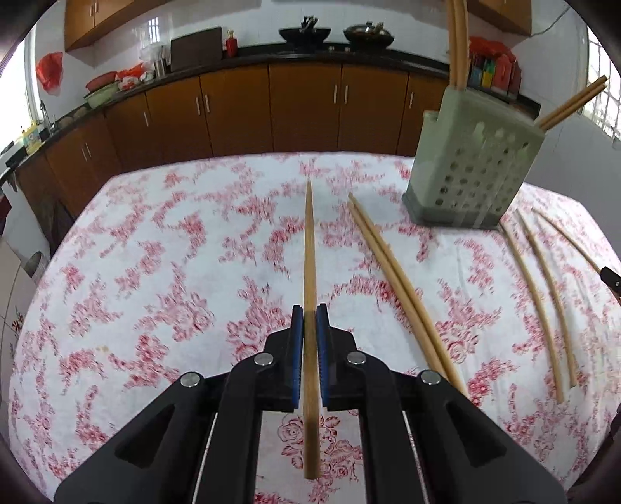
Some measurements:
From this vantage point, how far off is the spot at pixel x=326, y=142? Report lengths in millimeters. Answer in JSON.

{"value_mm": 1314}

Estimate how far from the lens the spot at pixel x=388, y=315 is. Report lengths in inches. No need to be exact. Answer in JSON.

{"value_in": 6}

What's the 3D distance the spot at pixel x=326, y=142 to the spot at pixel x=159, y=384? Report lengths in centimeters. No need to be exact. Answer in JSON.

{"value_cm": 142}

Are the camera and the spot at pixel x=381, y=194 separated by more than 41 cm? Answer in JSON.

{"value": false}

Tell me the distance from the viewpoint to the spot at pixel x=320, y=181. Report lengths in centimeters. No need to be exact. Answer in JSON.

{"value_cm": 28}

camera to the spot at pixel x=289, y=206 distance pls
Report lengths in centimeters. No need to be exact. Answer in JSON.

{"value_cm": 25}

